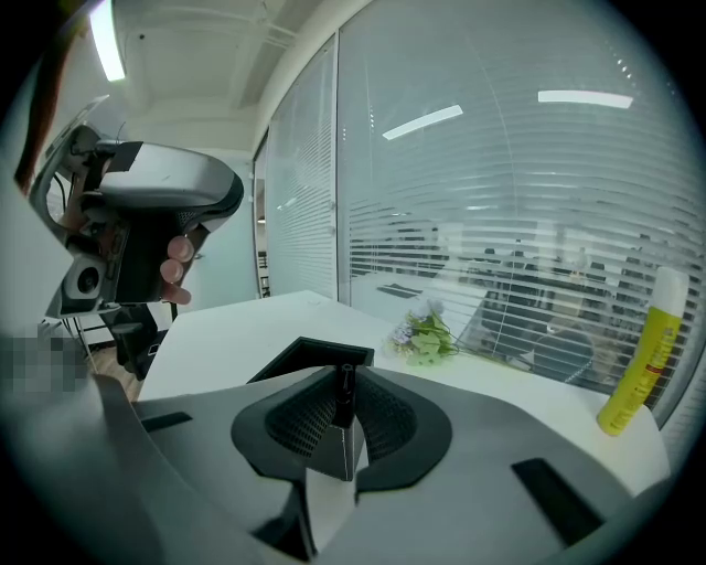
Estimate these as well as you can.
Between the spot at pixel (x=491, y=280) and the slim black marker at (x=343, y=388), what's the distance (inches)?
Around 13.7 in, point to point.
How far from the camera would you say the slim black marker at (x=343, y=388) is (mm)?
Around 94 mm.
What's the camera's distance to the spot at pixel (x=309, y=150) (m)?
I'd say 0.692 m.
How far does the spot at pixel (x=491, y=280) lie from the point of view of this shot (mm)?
It's about 279 mm away.
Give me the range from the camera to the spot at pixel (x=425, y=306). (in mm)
I'd say 323 mm.
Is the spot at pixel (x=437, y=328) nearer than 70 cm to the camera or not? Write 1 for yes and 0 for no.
1
